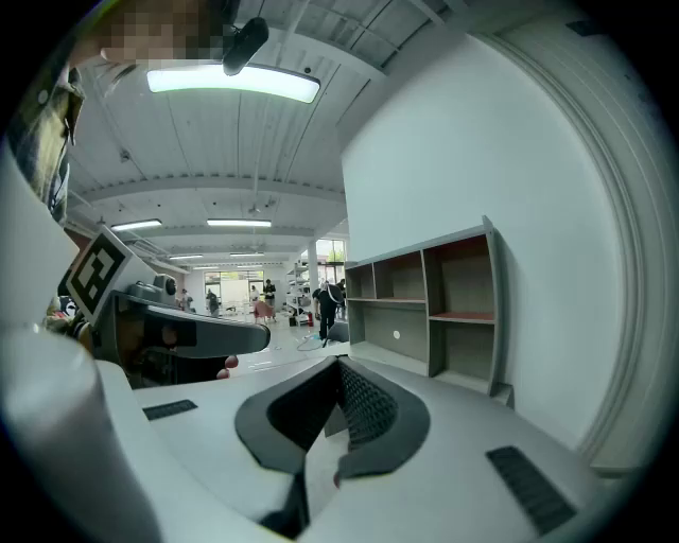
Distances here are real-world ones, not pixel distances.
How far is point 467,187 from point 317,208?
3.07m

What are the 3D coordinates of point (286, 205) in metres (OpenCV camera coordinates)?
(-1.046, -1.368, 2.949)

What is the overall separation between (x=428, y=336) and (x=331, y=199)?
2.81 metres

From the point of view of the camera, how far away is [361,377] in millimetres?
80

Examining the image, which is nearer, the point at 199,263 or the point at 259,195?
the point at 259,195

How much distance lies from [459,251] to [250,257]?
4.76 meters

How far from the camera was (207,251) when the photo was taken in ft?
11.95

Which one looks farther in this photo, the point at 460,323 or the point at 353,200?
the point at 353,200

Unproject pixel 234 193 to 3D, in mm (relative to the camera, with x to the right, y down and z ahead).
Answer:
(-1782, -1374, 2275)

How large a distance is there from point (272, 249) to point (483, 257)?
4606mm

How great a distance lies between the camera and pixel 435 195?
25.06 inches

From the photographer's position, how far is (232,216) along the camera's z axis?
3.01 metres

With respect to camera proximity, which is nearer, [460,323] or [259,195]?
[460,323]

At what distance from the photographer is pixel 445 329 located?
62.4 centimetres

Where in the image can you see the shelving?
[424,307]

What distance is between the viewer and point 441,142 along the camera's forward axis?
0.55 metres

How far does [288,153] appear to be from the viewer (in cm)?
174.0

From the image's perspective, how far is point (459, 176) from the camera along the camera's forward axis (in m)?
0.52
